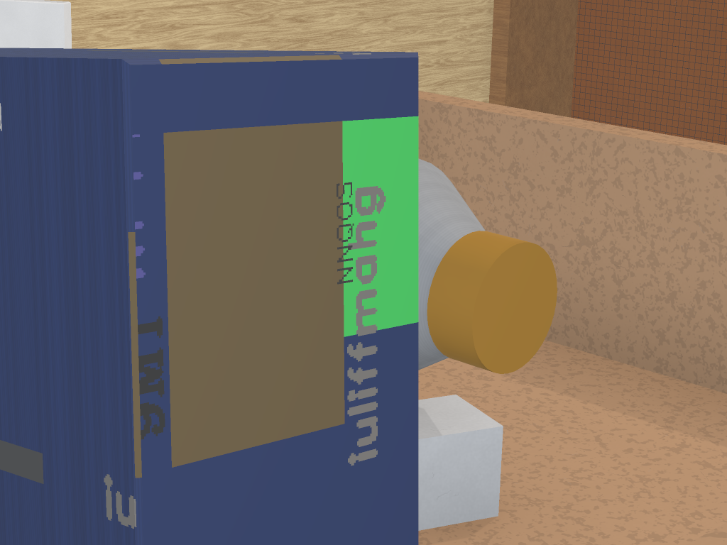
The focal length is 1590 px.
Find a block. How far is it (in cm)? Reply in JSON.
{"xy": [456, 463], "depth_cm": 37.9}
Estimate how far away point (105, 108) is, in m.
0.212
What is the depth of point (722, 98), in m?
3.818
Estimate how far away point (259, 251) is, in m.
0.228
